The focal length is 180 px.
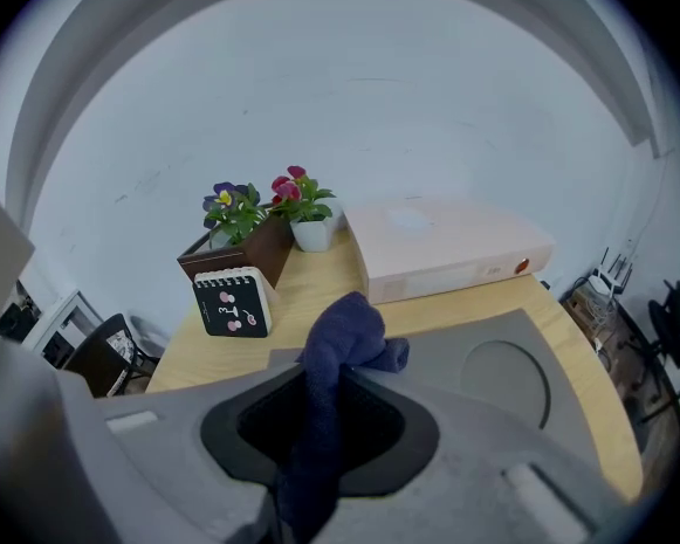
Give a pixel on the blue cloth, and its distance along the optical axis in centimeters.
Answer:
(345, 328), 10.0 centimeters

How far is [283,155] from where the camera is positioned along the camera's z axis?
30.7 cm

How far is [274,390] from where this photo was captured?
0.07 m

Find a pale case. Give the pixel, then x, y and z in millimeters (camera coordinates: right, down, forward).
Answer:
(447, 250), at (129, -26, 196)

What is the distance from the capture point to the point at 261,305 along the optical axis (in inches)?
7.66

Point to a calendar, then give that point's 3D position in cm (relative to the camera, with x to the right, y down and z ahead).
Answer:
(232,305), at (-13.4, 4.2, 19.5)

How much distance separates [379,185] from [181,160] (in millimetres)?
449

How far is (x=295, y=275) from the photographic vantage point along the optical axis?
11.67 inches

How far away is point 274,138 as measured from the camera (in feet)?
0.94

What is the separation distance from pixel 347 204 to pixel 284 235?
15.3 centimetres

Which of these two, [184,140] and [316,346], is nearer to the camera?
[316,346]

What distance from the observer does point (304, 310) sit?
23.2 cm

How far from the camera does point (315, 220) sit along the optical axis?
304 mm

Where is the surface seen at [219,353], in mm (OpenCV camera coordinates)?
(-153, 105, 184)

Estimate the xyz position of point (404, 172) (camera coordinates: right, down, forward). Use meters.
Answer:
(0.140, -0.214, 0.346)

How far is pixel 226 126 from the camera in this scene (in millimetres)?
255

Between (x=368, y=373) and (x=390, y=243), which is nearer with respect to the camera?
(x=368, y=373)

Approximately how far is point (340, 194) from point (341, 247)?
0.390 ft

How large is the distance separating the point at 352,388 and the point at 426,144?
0.44 meters

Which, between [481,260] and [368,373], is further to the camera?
[481,260]
